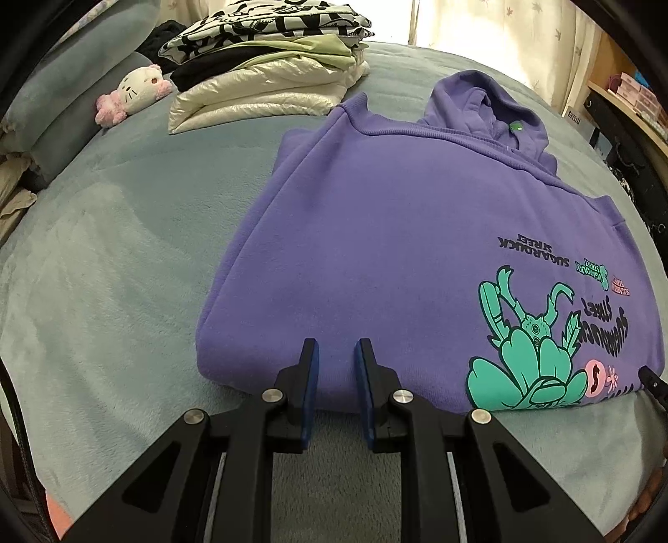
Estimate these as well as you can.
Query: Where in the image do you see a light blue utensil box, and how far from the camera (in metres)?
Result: Not in this picture
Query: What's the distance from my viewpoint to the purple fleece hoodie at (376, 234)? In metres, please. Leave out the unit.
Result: 0.152
